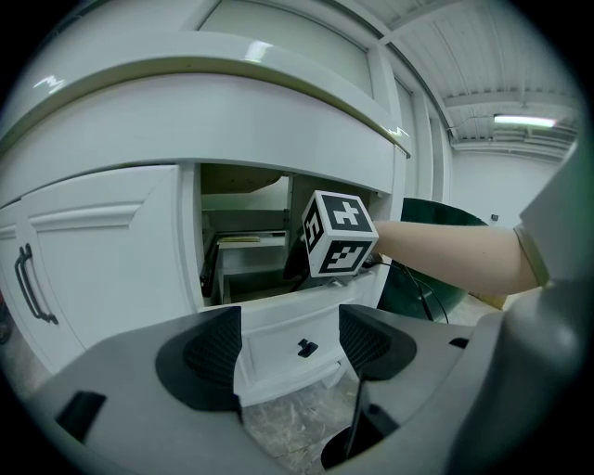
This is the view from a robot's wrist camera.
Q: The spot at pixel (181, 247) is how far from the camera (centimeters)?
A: approximately 10.4 cm
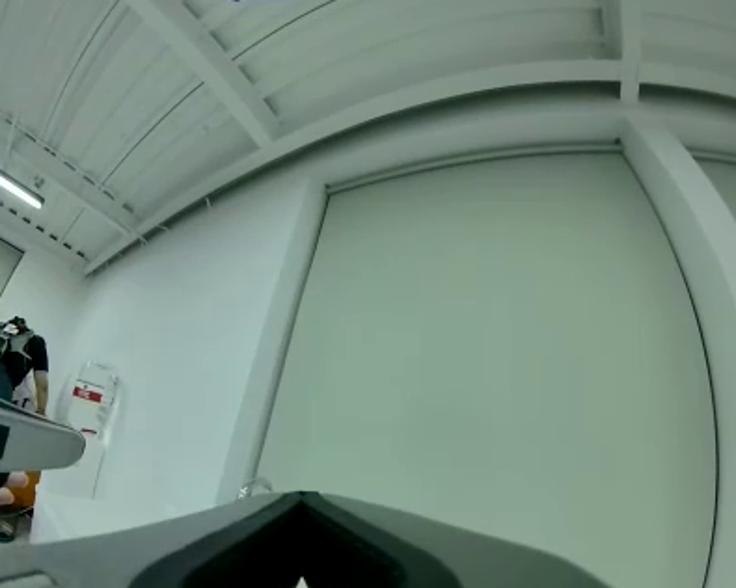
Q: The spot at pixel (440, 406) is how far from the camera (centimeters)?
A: approximately 78.0 cm
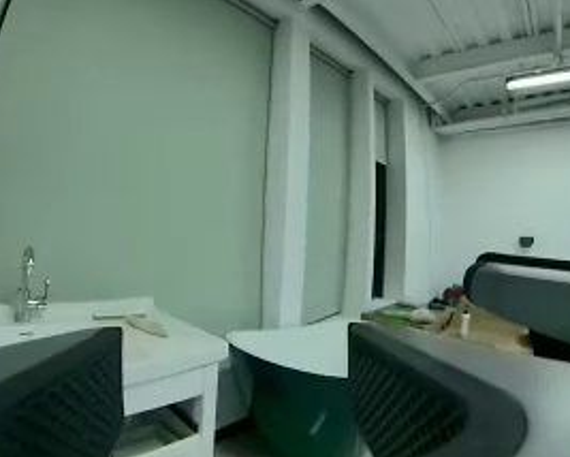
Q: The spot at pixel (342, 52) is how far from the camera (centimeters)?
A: approximately 227.1 cm
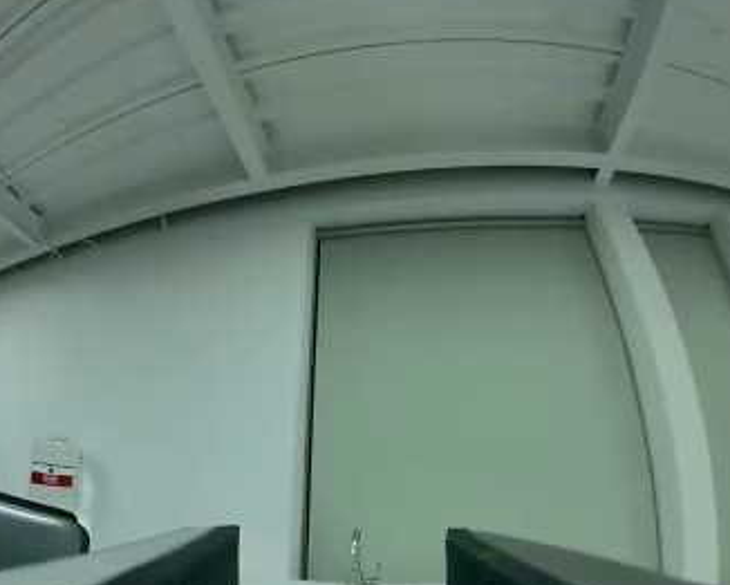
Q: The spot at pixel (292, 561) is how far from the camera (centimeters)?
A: approximately 96.1 cm
